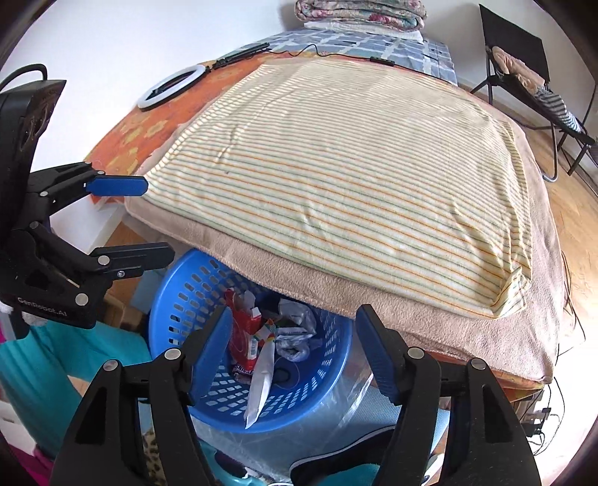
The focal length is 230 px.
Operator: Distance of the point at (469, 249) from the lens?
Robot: 7.1 in, roughly.
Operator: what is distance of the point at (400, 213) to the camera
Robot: The camera is 8.1 in from the point at (400, 213).
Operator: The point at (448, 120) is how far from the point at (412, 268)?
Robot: Somewhere around 11.3 in.
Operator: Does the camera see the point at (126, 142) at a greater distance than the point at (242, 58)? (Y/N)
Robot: N
